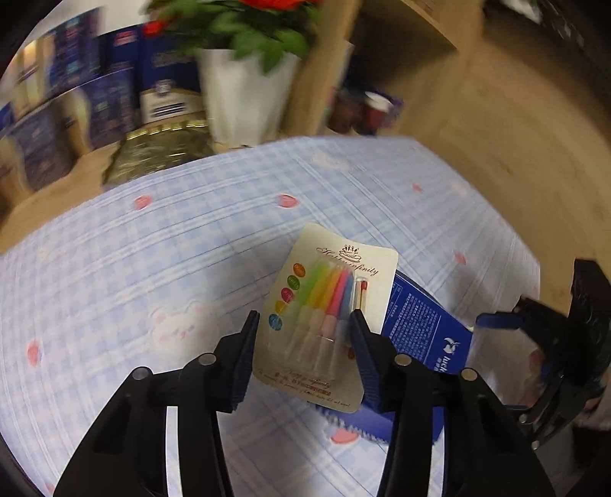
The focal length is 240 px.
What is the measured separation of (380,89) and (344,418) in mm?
847

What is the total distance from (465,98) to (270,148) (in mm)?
664

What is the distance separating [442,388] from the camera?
0.201 feet

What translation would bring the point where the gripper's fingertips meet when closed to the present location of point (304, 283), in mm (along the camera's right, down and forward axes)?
(1, -18, 6)

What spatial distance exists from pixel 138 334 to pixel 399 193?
1.289 feet

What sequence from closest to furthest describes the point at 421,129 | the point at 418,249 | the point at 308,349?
the point at 308,349 → the point at 418,249 → the point at 421,129

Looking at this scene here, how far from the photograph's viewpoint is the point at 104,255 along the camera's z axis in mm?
176

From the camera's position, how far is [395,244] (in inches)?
10.89

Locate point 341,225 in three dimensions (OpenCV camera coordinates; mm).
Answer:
(45, -34, 273)

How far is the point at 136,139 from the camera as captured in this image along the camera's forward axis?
1.148 feet

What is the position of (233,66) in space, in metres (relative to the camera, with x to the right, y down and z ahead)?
(-0.097, -0.261, 0.240)

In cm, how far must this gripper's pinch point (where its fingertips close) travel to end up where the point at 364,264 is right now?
5.1

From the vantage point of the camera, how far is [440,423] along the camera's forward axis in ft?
0.373

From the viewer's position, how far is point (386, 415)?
118 mm

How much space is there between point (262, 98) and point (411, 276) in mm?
334

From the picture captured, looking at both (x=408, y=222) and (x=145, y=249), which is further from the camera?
(x=408, y=222)

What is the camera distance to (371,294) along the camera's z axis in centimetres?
13.6

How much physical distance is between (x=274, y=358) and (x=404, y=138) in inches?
26.49

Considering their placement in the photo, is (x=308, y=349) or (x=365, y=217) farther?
(x=365, y=217)

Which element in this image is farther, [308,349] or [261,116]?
[261,116]

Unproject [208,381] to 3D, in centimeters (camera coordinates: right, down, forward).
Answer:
(-3.2, 4.2, 6.6)

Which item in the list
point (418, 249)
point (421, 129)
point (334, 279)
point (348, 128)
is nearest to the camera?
point (334, 279)

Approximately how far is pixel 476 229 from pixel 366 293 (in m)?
0.384

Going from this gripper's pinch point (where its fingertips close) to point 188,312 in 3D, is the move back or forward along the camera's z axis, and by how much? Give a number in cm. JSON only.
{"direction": "forward", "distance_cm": 4.1}

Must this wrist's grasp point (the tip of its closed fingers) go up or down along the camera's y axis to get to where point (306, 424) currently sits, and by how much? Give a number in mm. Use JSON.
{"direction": "down", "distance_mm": 90}

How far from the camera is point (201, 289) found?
18.7 centimetres

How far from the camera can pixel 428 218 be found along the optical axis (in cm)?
33.5
